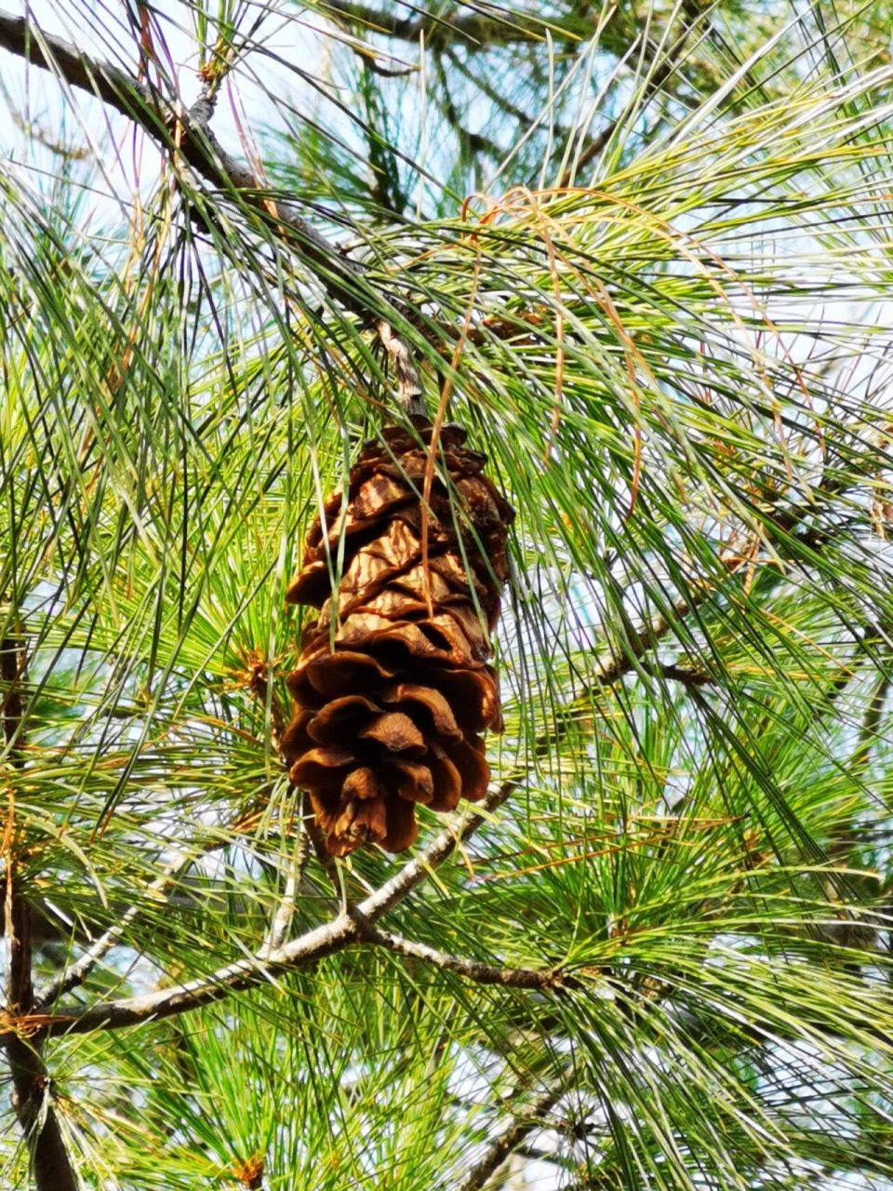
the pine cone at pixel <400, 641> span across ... 64 millimetres
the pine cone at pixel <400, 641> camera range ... 788 millimetres
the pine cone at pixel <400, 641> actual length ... 145 millimetres
